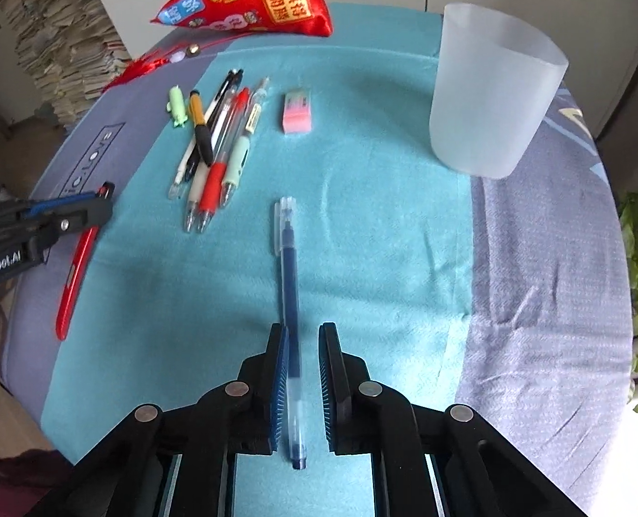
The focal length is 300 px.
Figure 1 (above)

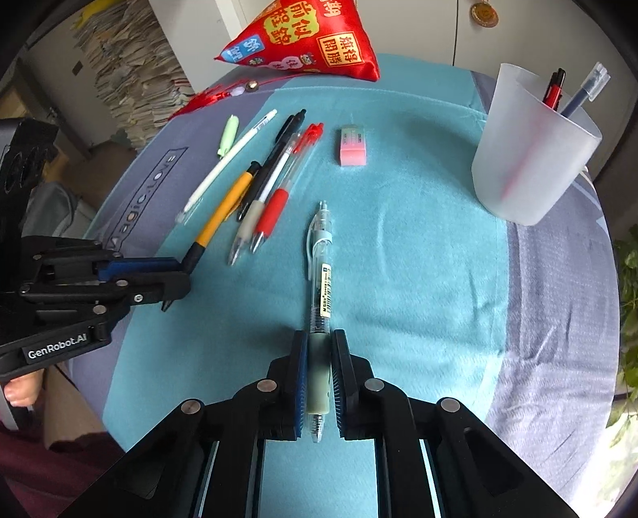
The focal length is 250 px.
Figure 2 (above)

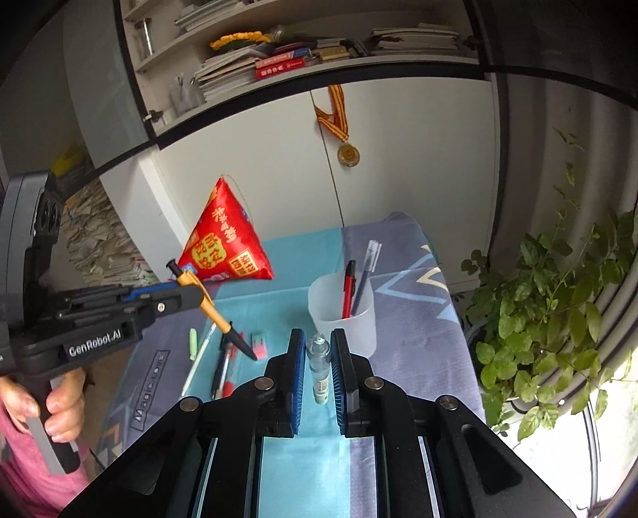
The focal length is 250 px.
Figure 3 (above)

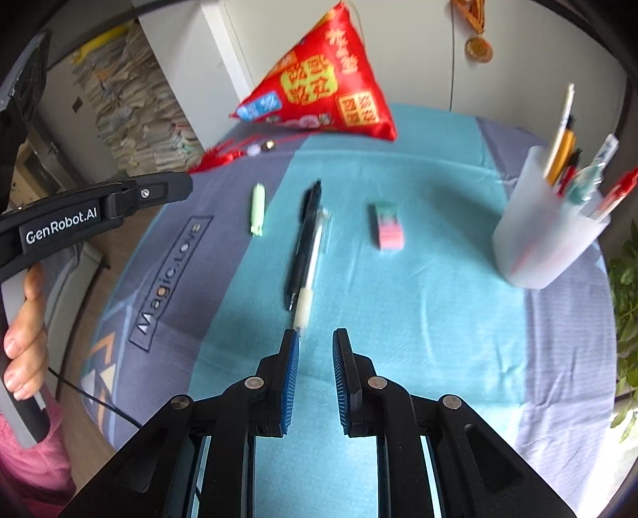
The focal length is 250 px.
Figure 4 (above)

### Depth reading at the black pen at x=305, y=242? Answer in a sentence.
It's 207 millimetres away.

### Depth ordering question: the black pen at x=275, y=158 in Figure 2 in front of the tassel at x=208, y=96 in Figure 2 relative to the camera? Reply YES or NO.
YES

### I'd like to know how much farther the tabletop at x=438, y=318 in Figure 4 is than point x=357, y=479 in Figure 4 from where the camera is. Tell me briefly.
About 45 millimetres further away.

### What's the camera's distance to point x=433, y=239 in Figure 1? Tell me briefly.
157 millimetres from the camera.

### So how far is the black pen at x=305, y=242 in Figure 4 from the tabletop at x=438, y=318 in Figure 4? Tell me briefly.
About 122 millimetres apart.

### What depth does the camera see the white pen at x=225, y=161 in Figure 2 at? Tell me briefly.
Roughly 204 millimetres from the viewpoint.

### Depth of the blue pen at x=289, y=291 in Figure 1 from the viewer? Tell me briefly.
Roughly 150 millimetres.

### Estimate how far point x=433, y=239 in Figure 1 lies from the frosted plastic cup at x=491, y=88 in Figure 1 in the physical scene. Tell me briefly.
roughly 88 millimetres

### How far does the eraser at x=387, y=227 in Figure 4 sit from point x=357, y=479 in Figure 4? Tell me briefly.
Best guess: 188 millimetres.

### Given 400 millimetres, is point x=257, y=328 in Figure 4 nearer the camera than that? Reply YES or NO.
YES

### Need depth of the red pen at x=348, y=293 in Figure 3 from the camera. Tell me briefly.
272 millimetres or so.

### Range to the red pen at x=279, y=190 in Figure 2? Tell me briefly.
Close to 169 millimetres.

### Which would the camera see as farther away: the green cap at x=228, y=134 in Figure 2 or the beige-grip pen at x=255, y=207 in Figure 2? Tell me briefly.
Looks like the green cap.

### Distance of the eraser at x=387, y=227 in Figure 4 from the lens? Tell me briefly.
Looks like 193 millimetres.

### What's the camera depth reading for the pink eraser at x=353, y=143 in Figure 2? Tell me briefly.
178 millimetres from the camera.

